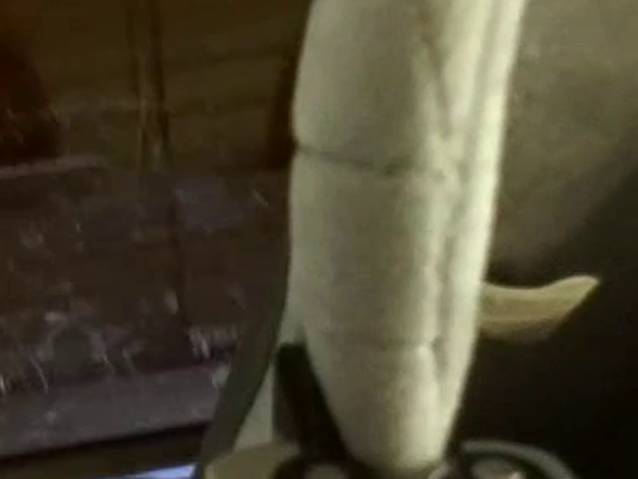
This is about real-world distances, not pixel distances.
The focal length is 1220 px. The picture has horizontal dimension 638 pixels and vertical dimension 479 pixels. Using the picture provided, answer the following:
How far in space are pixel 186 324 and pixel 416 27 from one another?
400 millimetres

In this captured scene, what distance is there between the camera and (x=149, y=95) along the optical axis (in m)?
0.43

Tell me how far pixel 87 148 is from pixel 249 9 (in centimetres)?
7.9

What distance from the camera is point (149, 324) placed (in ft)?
1.67

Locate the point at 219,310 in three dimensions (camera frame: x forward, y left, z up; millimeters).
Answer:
(514, 43, -30)

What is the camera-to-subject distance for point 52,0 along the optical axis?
394mm

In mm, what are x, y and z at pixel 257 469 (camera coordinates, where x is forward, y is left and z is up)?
(139, 7, -26)

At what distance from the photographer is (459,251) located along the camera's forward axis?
0.13m

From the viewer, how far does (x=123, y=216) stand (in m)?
0.47

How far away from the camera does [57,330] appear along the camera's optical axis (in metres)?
0.50

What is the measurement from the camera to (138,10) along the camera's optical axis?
1.330ft

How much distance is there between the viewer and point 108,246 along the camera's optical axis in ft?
1.56

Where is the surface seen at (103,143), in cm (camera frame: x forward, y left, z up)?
(43.9, 7.9, 3.5)

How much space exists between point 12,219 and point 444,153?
0.35 metres

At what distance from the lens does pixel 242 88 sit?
43.7 cm
